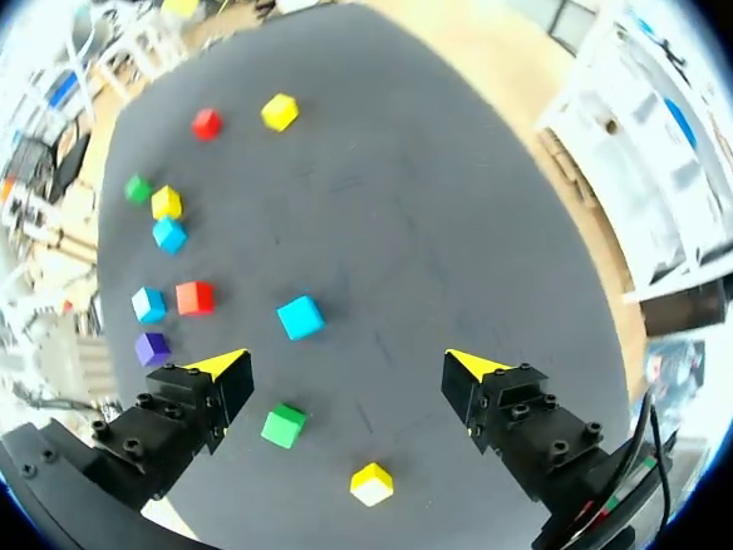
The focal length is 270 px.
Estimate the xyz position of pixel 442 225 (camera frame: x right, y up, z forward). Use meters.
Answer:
(0.081, 0.052, 0.271)

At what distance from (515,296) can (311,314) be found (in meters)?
0.209

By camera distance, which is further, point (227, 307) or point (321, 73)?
point (321, 73)

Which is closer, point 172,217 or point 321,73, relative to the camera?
point 172,217

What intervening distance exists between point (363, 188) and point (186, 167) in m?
0.265

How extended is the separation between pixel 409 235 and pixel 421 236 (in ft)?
0.039

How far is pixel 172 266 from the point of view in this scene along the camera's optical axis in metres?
0.269

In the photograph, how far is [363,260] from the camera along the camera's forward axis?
0.872 feet

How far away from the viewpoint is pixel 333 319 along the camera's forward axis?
0.255 m

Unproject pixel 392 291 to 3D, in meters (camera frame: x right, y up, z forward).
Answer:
(0.025, -0.017, 0.259)

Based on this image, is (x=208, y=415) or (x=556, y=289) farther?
(x=556, y=289)

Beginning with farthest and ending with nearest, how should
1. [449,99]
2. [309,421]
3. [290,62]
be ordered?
[290,62] → [449,99] → [309,421]

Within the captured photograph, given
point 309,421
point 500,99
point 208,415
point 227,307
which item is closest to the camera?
point 208,415

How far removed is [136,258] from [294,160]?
26.9 centimetres

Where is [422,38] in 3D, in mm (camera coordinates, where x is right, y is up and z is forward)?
(431, 1713, 1324)

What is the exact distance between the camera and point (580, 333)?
0.241m

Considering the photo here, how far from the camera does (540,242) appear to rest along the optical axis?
10.42 inches

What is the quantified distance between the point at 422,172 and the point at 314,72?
25.3 cm

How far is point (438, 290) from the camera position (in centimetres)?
25.8

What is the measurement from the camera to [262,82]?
0.325 m

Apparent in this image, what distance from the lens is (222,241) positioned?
0.896 feet

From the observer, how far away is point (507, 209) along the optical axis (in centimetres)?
27.4

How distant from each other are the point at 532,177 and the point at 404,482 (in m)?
0.394
